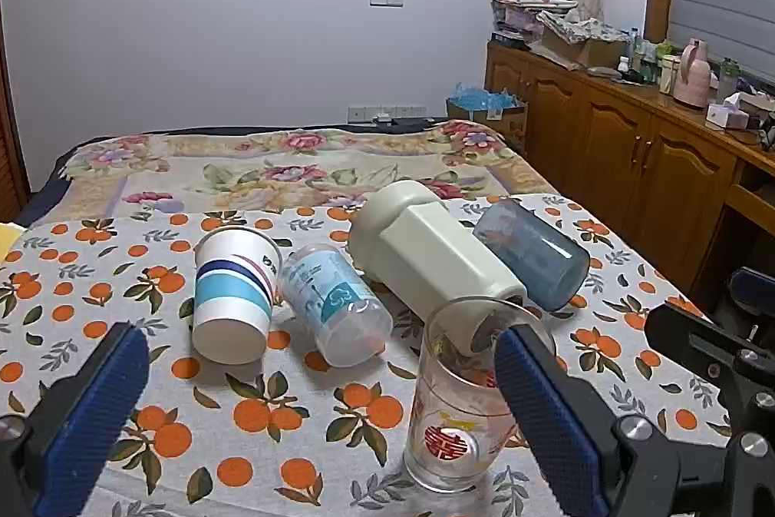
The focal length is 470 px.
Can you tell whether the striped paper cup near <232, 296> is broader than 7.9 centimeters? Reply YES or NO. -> NO
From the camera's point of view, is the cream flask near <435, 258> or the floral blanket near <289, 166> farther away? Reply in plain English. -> Between the cream flask near <435, 258> and the floral blanket near <289, 166>, the one that lies farther from the camera is the floral blanket.
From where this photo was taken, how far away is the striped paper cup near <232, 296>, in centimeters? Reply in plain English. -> The depth of the striped paper cup near <232, 296> is 30.5 centimeters.
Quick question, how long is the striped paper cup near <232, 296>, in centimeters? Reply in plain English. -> Measured along its longest side, the striped paper cup near <232, 296> is about 10.4 centimeters.
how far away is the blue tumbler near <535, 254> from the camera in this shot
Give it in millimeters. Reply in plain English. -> From the viewpoint of this photo, the blue tumbler near <535, 254> is 371 millimeters away.
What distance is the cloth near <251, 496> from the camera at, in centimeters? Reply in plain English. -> Seen from the camera, the cloth near <251, 496> lies at a depth of 22.4 centimeters.
